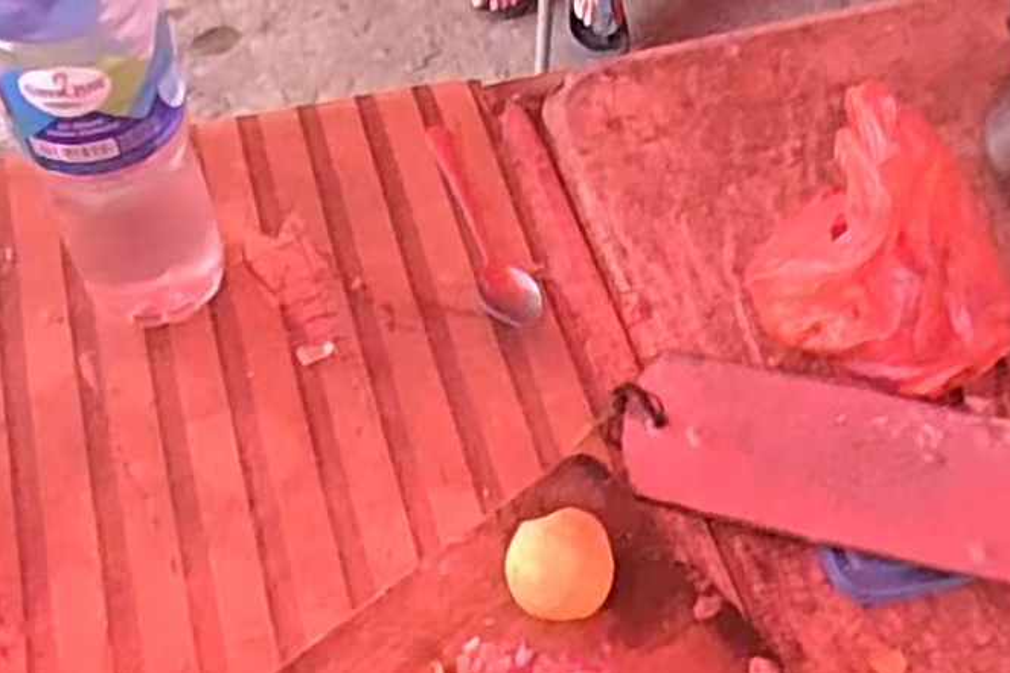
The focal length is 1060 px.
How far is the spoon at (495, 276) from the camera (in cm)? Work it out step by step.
Edges: (425, 132), (536, 320)
Physical size across the line of sight ≈ 14.4 cm
Size in pixels = √((536 - 425)² + (320 - 132)²) = 218 px
Distance from the camera = focal length · physical size / size in pixels = 1060 · 14.4 / 218 = 70.0 cm
